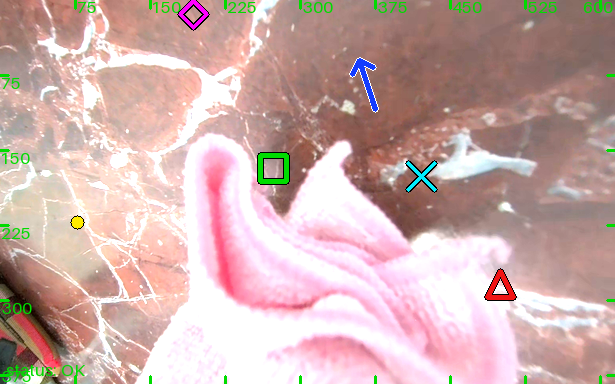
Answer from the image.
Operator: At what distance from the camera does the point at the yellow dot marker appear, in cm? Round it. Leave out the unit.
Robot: 17
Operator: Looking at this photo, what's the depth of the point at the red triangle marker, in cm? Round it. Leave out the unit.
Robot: 10
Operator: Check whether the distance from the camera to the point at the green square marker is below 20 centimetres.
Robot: yes
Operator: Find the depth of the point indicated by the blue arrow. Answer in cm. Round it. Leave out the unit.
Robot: 8
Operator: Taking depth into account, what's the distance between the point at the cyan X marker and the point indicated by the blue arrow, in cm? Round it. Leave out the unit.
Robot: 4
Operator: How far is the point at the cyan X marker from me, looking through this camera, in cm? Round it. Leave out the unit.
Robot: 9
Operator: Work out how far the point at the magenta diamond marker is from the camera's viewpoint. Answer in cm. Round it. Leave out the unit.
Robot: 9
